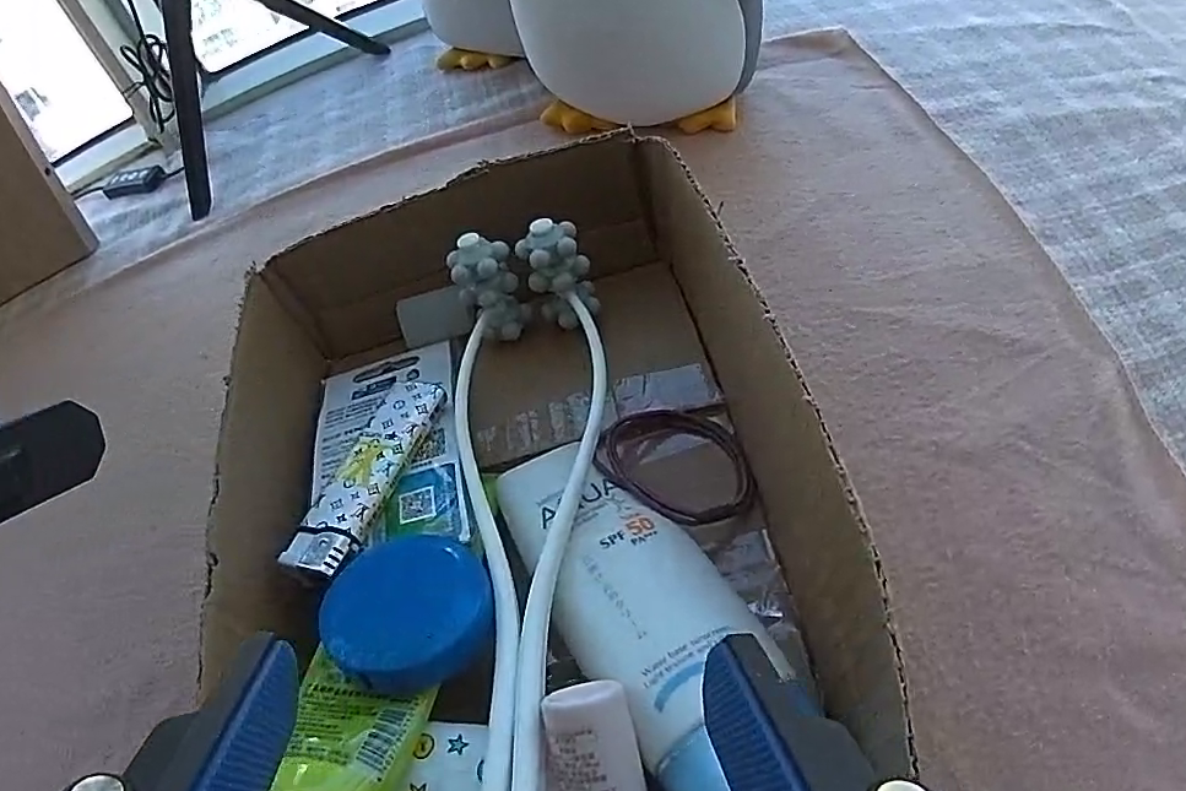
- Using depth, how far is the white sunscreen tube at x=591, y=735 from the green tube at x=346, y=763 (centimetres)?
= 6.2
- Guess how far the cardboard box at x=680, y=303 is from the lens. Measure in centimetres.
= 28.6
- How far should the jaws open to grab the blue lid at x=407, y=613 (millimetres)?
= 49
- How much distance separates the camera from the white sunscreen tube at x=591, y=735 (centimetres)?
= 16.6
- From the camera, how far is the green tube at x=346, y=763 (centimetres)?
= 17.7
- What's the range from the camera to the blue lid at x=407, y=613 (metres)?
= 0.201
